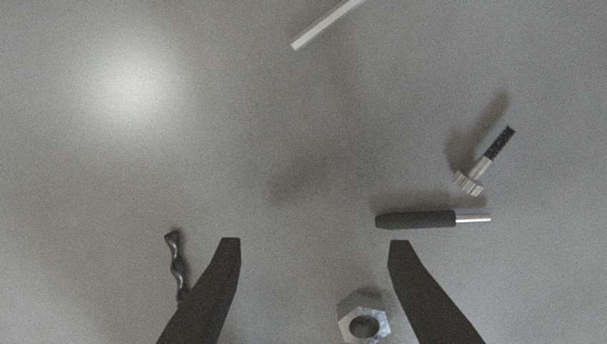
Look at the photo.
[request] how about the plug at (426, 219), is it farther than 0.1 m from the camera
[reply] Yes.
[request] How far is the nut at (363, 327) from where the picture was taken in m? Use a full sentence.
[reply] Looking through the camera, the nut at (363, 327) is about 0.254 m away.
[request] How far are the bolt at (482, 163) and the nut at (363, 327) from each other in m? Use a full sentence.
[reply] In the real scene, the bolt at (482, 163) and the nut at (363, 327) are separated by 0.113 m, point to point.
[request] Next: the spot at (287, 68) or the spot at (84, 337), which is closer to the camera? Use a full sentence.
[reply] In this photo, of the spot at (287, 68) and the spot at (84, 337), the one closer to the camera is the spot at (287, 68).
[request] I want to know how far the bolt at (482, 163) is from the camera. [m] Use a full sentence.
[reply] The depth of the bolt at (482, 163) is 0.207 m.
